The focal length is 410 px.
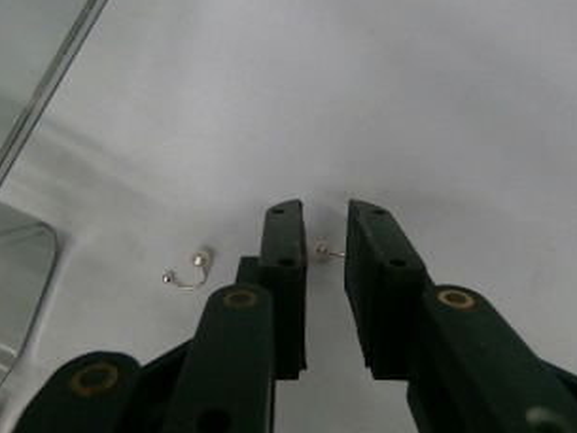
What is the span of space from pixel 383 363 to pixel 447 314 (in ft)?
0.061

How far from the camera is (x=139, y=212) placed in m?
0.121

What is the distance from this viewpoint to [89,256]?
0.124 meters

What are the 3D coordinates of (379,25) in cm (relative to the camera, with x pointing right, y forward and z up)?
(2.4, 11.0, 5.1)

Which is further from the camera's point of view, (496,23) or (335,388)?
(335,388)

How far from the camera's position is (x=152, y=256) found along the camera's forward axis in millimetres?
123

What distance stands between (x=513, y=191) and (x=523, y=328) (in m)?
0.042

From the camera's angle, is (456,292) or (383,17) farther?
(383,17)

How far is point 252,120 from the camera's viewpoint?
115mm

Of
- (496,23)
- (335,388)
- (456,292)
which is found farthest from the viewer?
(335,388)

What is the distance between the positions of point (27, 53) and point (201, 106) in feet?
0.166

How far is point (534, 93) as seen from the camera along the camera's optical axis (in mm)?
111

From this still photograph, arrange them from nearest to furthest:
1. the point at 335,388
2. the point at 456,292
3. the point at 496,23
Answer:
the point at 456,292
the point at 496,23
the point at 335,388

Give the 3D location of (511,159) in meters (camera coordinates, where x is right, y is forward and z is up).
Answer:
(0.063, 0.115, 0.016)

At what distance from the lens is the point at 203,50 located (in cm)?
11.3

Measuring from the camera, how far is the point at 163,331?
0.128m

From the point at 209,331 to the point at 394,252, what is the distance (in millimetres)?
37

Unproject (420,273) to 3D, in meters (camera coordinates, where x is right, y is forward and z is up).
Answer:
(0.023, 0.071, -0.010)

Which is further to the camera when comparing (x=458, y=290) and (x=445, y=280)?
(x=445, y=280)

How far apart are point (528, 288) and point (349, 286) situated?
0.062 metres

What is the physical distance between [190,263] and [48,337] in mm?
53

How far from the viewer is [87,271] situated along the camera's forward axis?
12.5 centimetres

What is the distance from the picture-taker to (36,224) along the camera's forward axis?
122 mm
